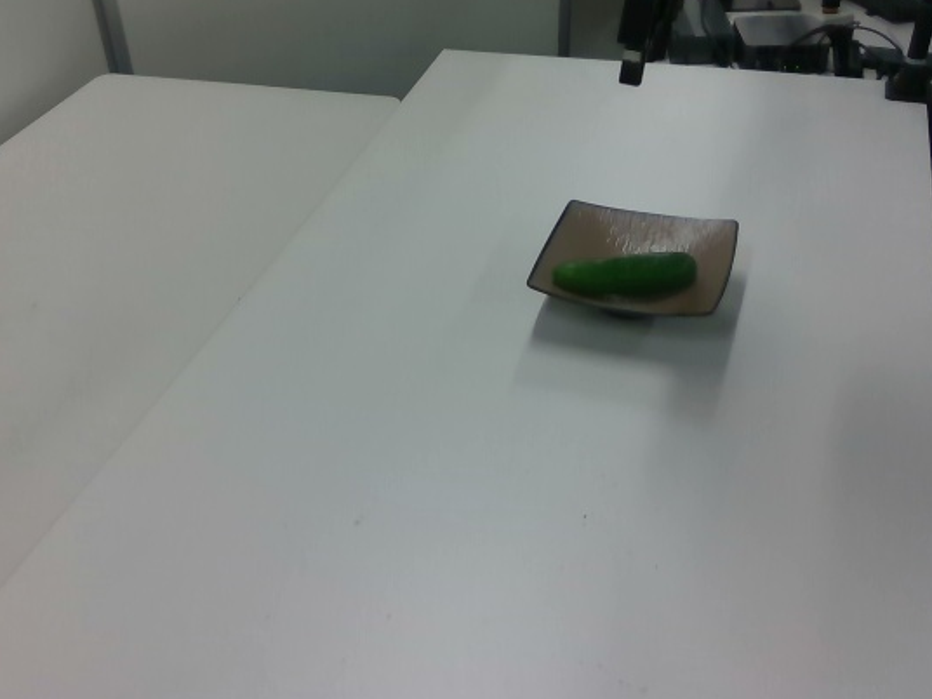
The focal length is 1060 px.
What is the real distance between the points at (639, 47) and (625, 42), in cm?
1.4
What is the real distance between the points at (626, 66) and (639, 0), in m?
0.070
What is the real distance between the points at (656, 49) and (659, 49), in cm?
0.4
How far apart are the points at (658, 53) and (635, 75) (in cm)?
9.9
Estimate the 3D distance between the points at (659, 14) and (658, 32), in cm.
9.1
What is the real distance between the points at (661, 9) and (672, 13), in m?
0.071
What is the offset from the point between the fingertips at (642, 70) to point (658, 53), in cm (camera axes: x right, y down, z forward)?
2.3, -2.5, 2.7
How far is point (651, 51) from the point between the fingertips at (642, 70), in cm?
4.4
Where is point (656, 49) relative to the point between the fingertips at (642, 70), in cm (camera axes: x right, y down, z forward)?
2.1, -2.9, 2.7
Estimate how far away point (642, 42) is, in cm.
100.0
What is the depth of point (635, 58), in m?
1.028
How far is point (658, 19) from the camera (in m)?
1.017
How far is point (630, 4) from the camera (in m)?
0.992
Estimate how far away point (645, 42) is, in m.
1.004
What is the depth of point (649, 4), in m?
0.984
